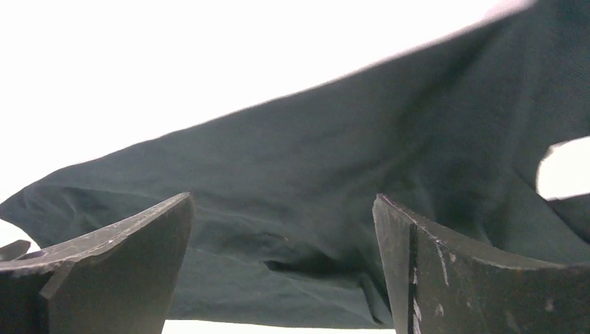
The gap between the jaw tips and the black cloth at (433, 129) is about 4.0 in.
